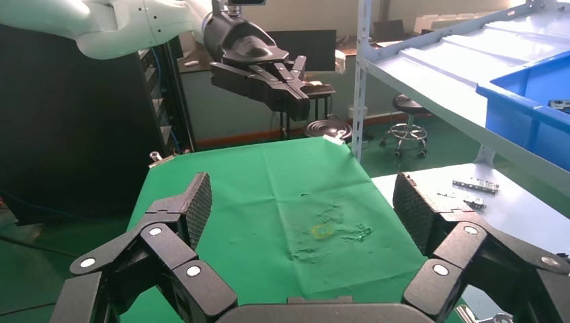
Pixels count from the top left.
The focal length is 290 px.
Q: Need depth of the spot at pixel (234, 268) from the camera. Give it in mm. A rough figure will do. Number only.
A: 562
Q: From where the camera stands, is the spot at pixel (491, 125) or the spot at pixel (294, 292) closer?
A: spot at pixel (491, 125)
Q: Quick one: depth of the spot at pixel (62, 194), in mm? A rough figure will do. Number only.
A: 1997
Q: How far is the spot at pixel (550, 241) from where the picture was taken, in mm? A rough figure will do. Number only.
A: 702
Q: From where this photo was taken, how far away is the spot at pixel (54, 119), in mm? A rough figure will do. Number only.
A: 1735
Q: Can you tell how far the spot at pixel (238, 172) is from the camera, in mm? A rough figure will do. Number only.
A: 836
